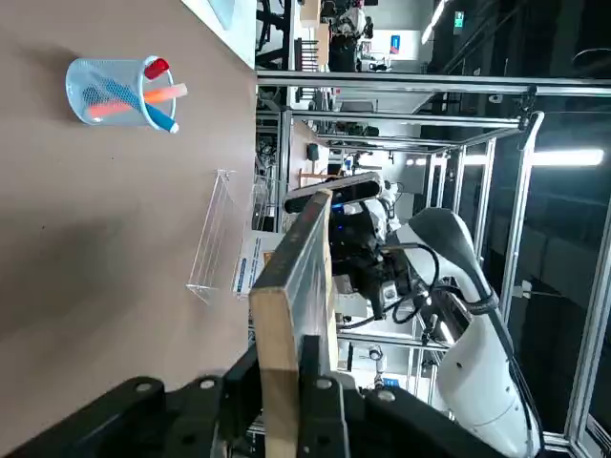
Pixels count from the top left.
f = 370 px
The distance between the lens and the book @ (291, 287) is 12 centimeters.
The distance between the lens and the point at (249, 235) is 93 centimeters.
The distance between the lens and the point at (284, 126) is 185 centimeters.
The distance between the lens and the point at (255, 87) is 122 centimeters.
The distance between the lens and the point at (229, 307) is 113 centimeters.
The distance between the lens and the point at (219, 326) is 106 centimeters.
